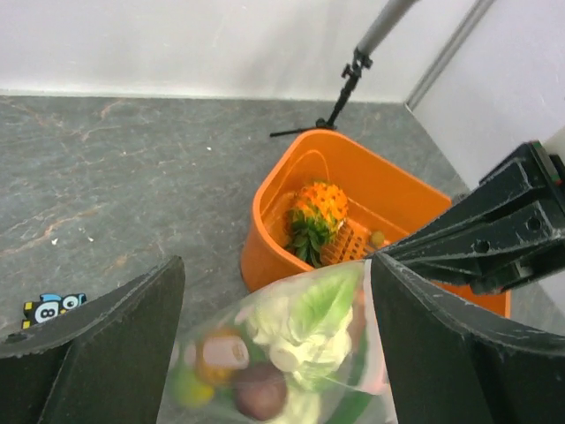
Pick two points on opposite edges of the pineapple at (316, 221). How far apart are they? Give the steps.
Actual size: about 7.9 cm
Endpoints: (292, 208), (336, 232)
Size in the image = sqrt((336 - 292)^2 + (232 - 208)^2) = 50 px
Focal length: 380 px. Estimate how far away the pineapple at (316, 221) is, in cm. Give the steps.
Depth = focal length * actual size / size in the image = 380 * 7.9 / 50 = 60.0 cm
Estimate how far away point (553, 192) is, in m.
0.21
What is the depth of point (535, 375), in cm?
5.3
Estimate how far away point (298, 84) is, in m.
0.94
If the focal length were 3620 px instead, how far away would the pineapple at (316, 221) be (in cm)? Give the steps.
Depth = focal length * actual size / size in the image = 3620 * 7.9 / 50 = 572.0 cm
